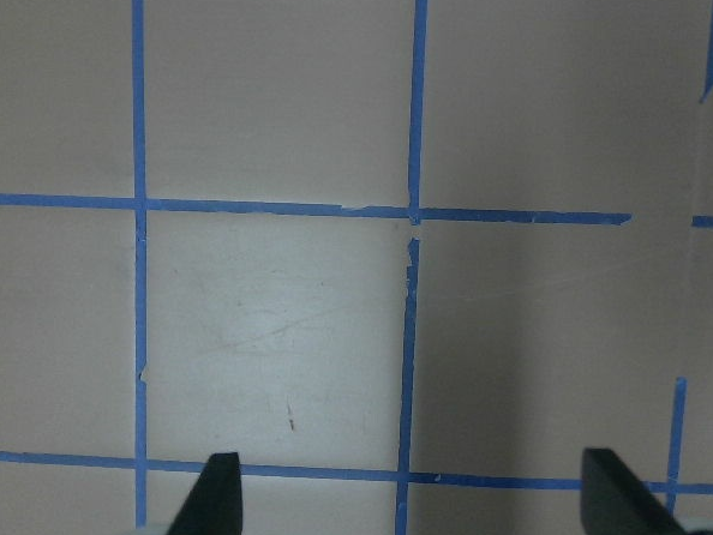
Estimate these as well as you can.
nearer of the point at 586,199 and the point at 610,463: point at 610,463
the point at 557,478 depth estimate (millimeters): 499
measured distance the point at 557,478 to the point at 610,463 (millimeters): 411
